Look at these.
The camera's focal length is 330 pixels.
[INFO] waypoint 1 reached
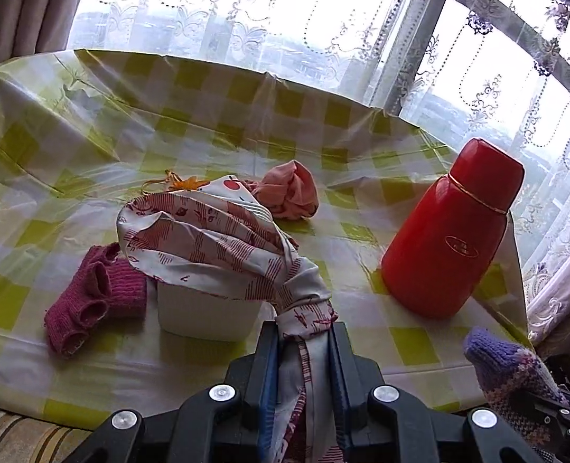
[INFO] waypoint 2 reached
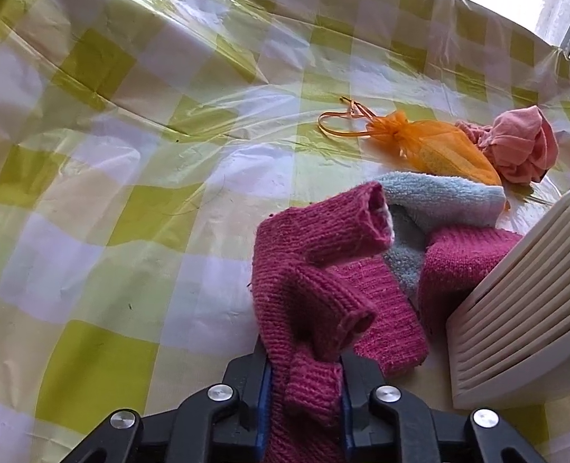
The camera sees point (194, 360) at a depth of 14.1 cm.
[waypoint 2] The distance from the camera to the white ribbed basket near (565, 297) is 7.5 cm.
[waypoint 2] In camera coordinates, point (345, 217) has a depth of 10.2 cm.
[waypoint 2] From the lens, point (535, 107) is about 23.7 cm away.
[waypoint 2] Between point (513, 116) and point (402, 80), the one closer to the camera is point (513, 116).
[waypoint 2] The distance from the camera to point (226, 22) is 31.7 cm.
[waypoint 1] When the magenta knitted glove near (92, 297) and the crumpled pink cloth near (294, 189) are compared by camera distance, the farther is the crumpled pink cloth.
